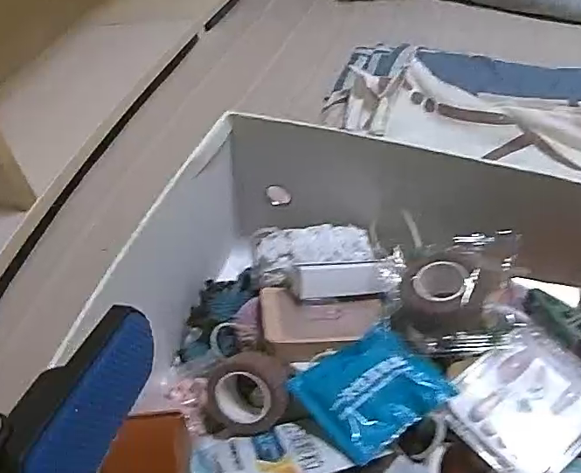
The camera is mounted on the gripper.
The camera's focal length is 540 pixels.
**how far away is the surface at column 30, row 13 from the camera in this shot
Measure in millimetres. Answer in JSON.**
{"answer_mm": 676}

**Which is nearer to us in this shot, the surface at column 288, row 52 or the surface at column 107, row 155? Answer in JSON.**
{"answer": "surface at column 107, row 155"}

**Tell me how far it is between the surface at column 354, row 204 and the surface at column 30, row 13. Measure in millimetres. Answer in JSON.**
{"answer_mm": 607}

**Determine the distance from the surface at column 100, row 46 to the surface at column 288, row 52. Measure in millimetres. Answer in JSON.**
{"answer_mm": 264}

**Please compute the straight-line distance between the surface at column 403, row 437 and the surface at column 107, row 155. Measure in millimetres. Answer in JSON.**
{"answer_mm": 433}

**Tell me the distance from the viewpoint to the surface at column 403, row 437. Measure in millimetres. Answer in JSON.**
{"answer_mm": 250}

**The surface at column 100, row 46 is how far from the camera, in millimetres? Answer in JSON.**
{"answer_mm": 675}

